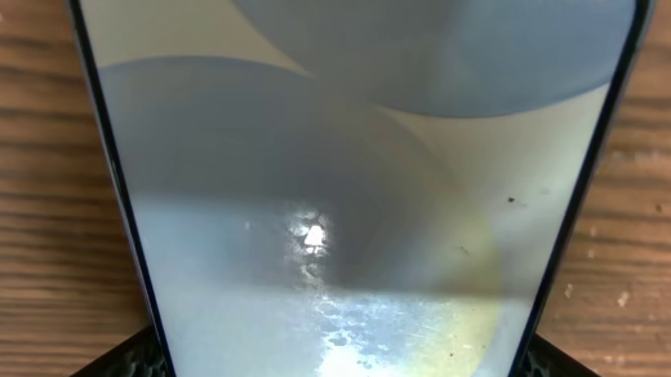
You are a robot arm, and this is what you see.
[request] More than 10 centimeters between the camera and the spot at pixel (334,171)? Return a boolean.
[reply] False
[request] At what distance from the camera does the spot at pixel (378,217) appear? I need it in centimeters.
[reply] 7.4 centimeters
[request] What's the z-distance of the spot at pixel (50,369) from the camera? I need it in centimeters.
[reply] 10.4 centimeters
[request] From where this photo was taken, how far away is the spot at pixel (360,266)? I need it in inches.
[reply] 3.1 inches
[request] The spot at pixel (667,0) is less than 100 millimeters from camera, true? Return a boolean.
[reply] True
